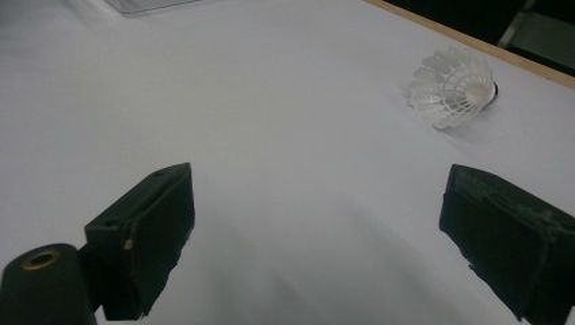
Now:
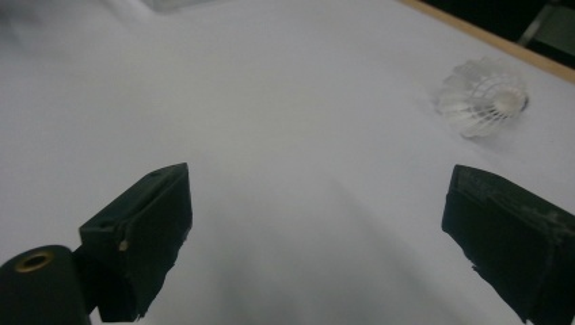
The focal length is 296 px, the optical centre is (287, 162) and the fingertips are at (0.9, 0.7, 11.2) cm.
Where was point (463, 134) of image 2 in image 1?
[435, 126]
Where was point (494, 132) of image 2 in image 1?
[466, 122]
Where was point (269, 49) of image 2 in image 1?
[240, 49]
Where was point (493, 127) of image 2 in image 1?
[465, 119]
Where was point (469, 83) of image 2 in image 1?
[440, 75]
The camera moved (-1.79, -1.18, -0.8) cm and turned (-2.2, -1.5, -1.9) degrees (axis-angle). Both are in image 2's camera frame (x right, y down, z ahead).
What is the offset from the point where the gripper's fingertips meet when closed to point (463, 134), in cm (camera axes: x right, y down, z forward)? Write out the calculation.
Match in image 1: (435, 126)
Lens distortion: small
Corrected for the turn = (435, 126) rotated by (2.2, 1.5, 1.9) degrees = (447, 119)
Disparity in x = 447 - 463 = -16 px
Pixels from centre = 447 - 287 = 160 px
Depth = (focal length · move right - pixels from centre · move ahead) / disparity = (296 · (-1.79) - 160 · (-0.8)) / (-16) = (-529.84 - (-128)) / (-16) = -401.84 / (-16) = 25.1 cm
Right of the camera ≈ 15.1 cm
Down from the camera ≈ -2.3 cm
From the fingertips = (right, down, depth) - fingertips = (15.1, -2.3, 25.1) - (0.9, 0.7, 11.2) = (14.2, -3.0, 13.9) cm
Between the fingers? no
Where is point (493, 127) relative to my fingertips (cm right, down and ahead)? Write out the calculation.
Match in image 1: (465, 119)
Lens distortion: small
Corrected for the turn = (465, 119) rotated by (2.2, 1.5, 1.9) degrees = (478, 113)
Disparity in x = 478 - 493 = -15 px
Pixels from centre = 478 - 287 = 191 px
Depth = (focal length · move right - pixels from centre · move ahead) / disparity = (296 · (-1.79) - 191 · (-0.8)) / (-15) = (-529.84 - (-152.8)) / (-15) = -377.04 / (-15) = 25.1 cm
Right of the camera ≈ 17.7 cm
Down from the camera ≈ -2.9 cm
From the fingertips = (right, down, depth) - fingertips = (17.7, -2.9, 25.1) - (0.9, 0.7, 11.2) = (16.8, -3.6, 13.9) cm
Between the fingers? no
